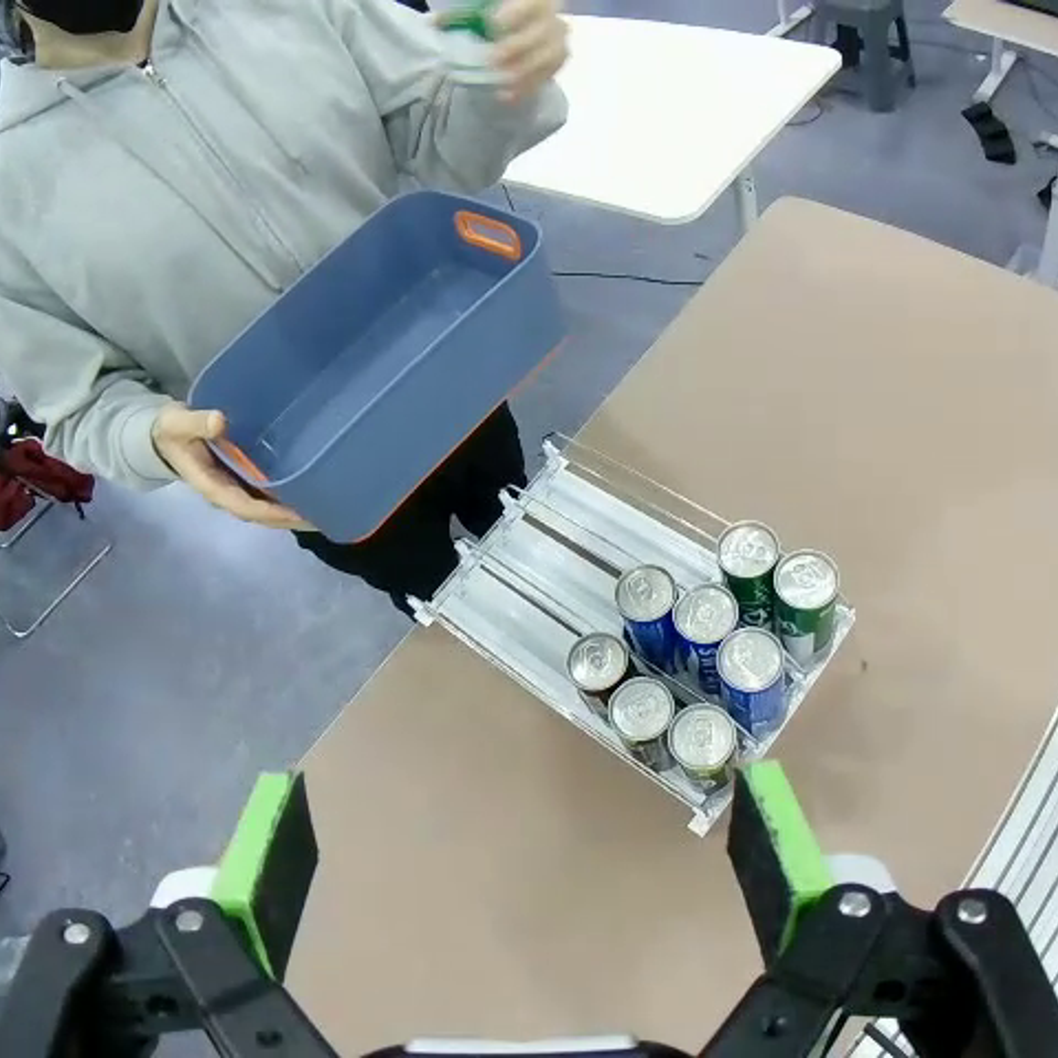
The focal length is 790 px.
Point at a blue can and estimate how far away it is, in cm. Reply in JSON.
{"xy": [748, 660], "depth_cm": 57.6}
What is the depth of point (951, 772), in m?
0.61
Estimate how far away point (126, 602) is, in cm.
222.9
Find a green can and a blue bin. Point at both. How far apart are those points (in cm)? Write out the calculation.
Green can: pixel (807, 574), depth ≈ 59.5 cm
Blue bin: pixel (327, 380), depth ≈ 73.2 cm
Gap in the image plane ≈ 44.7 cm
Depth gap = 73.2 - 59.5 = 13.7 cm
Straight-line distance = sqrt(gap in the image plane^2 + depth gap^2) = sqrt(44.7^2 + 13.7^2) = 46.8 cm
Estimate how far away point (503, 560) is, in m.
0.84
